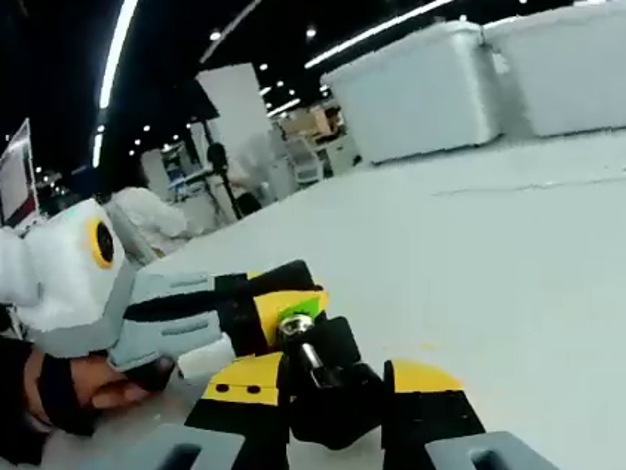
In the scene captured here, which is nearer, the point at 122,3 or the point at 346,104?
the point at 346,104

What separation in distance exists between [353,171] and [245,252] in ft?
1.670

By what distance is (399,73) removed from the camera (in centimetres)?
61.9

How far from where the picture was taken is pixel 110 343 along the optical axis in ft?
0.424

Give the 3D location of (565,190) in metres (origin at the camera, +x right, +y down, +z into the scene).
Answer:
(0.262, -0.041, 0.246)

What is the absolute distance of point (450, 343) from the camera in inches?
5.75

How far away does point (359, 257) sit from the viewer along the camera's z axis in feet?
0.967

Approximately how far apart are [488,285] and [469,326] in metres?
0.041

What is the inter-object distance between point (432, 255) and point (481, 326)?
0.341ft

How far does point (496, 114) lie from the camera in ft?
1.977

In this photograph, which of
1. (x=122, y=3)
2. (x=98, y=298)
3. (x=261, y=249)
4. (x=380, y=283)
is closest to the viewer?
(x=98, y=298)

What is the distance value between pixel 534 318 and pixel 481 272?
0.213 ft

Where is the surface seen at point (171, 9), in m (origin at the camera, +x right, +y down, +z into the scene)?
(-1.706, -2.506, 2.624)

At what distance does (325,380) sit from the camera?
0.102m

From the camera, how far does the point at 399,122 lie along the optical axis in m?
0.701

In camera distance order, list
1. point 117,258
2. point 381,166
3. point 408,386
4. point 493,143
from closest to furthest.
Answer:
point 408,386 → point 117,258 → point 493,143 → point 381,166

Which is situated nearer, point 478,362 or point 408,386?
point 408,386

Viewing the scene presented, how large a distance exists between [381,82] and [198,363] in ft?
2.320

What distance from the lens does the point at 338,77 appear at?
2.399 feet

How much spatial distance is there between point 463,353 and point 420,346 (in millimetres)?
25

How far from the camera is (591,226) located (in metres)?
0.173

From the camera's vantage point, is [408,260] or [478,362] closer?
[478,362]

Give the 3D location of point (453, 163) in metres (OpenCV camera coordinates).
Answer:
(0.262, -0.131, 0.534)
